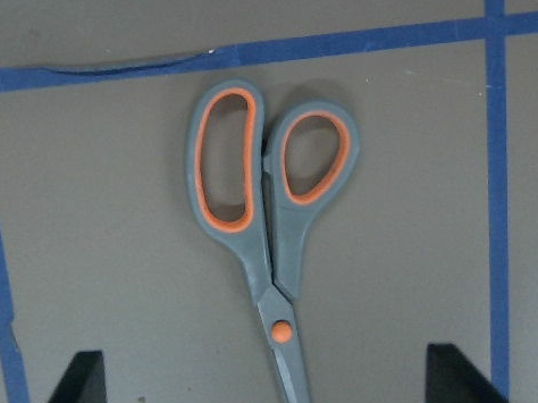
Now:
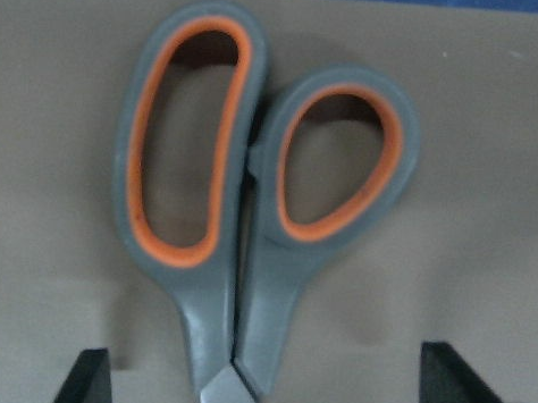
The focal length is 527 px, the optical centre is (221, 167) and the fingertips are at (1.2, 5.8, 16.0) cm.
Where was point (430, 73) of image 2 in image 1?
[360, 93]
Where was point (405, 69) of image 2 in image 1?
[345, 93]
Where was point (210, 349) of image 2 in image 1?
[259, 277]
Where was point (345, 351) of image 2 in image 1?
[338, 265]
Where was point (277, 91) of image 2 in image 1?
[273, 120]
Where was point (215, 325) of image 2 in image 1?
[259, 262]
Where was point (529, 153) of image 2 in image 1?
[426, 130]
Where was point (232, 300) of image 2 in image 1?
[267, 245]
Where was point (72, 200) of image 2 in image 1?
[162, 205]
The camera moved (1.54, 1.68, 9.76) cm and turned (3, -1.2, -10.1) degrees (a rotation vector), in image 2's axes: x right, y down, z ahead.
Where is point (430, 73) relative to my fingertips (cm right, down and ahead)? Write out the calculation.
Match in image 1: (360, 93)
Lens distortion: small
With the camera's turn undone = (360, 93) rotated by (-3, 1.2, 10.1) degrees = (380, 147)
Parallax in y = 147 − 73 = 74 px
Pixels from centre = 147 − 167 = -20 px
Depth = (focal length × move down − pixels from centre × move ahead) ÷ parallax = (527 × 1.68 − (-20) × 9.76) ÷ 74 = (885.36 − (-195.2)) ÷ 74 = 1080.56 ÷ 74 = 14.6 cm
Right of the camera = (x − centre x) × depth ÷ focal length = (430 − 221) × 14.6 ÷ 527 = 5.8 cm
Down from the camera = (y − centre y) × depth ÷ focal length = (73 − 167) × 14.6 ÷ 527 = -2.6 cm
Offset = (right, down, depth) − fingertips = (5.8, -2.6, 14.6) − (1.2, 5.8, 16.0) = (4.6, -8.4, -1.4) cm
Between the fingers? no
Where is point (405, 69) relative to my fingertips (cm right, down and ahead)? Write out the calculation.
Match in image 1: (345, 93)
Lens distortion: small
With the camera's turn undone = (345, 93) rotated by (-3, 1.2, 10.1) degrees = (365, 144)
Parallax in y = 144 − 69 = 75 px
Pixels from centre = 144 − 167 = -23 px
Depth = (focal length × move down − pixels from centre × move ahead) ÷ parallax = (527 × 1.68 − (-23) × 9.76) ÷ 75 = (885.36 − (-224.48)) ÷ 75 = 1109.84 ÷ 75 = 14.8 cm
Right of the camera = (x − centre x) × depth ÷ focal length = (405 − 221) × 14.8 ÷ 527 = 5.2 cm
Down from the camera = (y − centre y) × depth ÷ focal length = (69 − 167) × 14.8 ÷ 527 = -2.8 cm
Offset = (right, down, depth) − fingertips = (5.2, -2.8, 14.8) − (1.2, 5.8, 16.0) = (4.0, -8.6, -1.2) cm
Between the fingers? no
